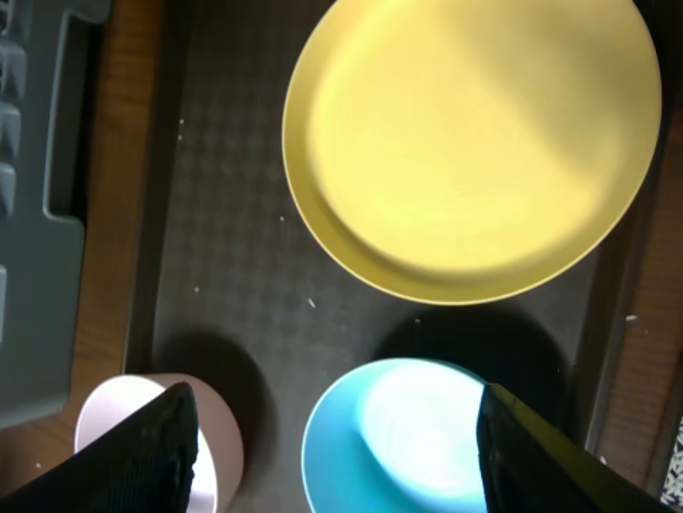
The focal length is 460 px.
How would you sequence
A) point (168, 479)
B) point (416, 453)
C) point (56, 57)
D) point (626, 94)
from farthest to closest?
1. point (56, 57)
2. point (416, 453)
3. point (626, 94)
4. point (168, 479)

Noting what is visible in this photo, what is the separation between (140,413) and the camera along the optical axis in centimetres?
7.7

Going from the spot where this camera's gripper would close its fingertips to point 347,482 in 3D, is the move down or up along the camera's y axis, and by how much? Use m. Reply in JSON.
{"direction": "down", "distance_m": 0.092}

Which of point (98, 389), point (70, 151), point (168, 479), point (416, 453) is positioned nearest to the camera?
point (168, 479)

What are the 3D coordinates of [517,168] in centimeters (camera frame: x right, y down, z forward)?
(9.0, -4.5, 23.7)

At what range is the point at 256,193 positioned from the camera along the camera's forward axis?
0.979 feet

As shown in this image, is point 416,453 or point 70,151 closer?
point 416,453

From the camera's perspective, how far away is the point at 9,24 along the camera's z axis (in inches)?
11.44

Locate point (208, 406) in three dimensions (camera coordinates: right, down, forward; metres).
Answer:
(-0.084, 0.095, 0.290)

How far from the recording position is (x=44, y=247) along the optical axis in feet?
1.10

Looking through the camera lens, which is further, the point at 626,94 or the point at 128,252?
the point at 128,252

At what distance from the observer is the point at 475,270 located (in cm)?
24.6

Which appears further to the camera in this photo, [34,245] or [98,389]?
[34,245]

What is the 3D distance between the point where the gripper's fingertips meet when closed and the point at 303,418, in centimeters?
21.0

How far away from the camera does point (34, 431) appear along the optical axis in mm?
394

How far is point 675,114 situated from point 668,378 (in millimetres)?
123

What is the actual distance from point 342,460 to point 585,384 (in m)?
0.14

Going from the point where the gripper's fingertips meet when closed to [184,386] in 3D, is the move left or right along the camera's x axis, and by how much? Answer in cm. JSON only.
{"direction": "left", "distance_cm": 2.9}

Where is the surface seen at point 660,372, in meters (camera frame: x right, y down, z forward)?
(0.152, 0.055, 0.221)

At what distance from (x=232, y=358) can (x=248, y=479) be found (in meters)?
0.08

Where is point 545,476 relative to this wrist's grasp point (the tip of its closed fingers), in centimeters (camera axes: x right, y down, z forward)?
(3.1, -0.3, -2.9)

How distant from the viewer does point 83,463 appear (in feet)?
0.20

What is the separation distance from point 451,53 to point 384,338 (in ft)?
0.53

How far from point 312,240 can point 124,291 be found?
16.4cm

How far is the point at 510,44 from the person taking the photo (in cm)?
23.6

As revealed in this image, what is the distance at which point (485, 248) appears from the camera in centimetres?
24.5

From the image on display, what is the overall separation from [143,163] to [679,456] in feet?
1.19
